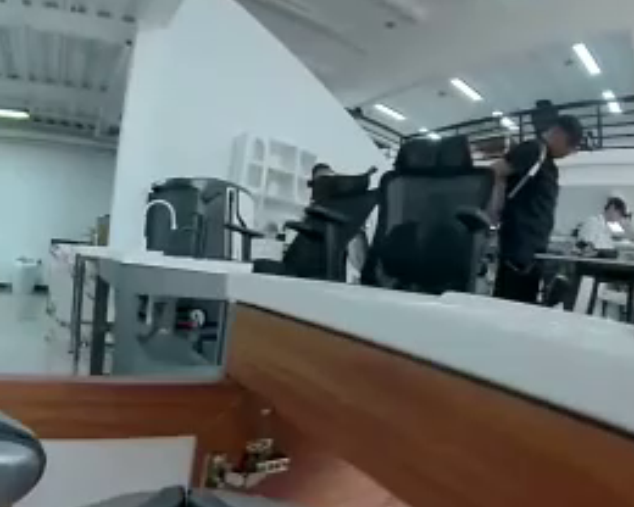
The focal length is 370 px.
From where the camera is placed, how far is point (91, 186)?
199.42 inches

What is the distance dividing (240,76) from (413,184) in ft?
9.955

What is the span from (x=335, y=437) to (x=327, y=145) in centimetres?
487.7

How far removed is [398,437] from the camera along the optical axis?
207 mm

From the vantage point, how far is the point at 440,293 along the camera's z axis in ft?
5.250

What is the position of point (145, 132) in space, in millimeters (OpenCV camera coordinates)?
(-1311, -1014, 2706)

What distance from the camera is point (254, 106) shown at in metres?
4.148

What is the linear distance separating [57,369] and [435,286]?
226.7cm

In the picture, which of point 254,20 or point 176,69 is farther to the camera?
point 254,20

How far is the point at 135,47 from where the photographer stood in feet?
8.573

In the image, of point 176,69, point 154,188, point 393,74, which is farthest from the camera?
point 393,74

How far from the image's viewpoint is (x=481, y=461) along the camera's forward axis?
16.8cm

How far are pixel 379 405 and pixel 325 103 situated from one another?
5077mm

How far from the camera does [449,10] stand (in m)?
7.320

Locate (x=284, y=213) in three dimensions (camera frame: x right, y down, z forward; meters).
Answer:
(-0.369, -0.471, 4.377)

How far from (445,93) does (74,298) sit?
925.4cm

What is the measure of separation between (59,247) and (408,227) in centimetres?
257.1

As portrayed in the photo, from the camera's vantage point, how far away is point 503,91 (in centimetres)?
843.7

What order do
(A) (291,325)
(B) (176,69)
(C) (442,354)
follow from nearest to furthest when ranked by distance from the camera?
(C) (442,354), (A) (291,325), (B) (176,69)

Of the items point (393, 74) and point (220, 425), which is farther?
point (393, 74)

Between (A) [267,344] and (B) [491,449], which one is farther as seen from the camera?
(A) [267,344]

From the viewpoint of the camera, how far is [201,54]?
12.036 ft

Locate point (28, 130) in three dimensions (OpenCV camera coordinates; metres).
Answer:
(-4.104, -2.039, 4.310)
